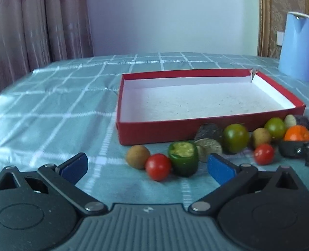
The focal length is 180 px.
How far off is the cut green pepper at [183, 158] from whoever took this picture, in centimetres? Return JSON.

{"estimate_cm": 17}

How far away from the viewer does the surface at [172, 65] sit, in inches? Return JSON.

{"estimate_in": 21}

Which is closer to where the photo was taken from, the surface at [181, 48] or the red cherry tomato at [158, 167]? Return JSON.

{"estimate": "red cherry tomato at [158, 167]"}

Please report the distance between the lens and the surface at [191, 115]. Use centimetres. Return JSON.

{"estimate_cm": 28}

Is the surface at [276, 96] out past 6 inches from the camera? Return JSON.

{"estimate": true}

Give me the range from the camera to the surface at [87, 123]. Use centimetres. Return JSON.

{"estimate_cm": 27}

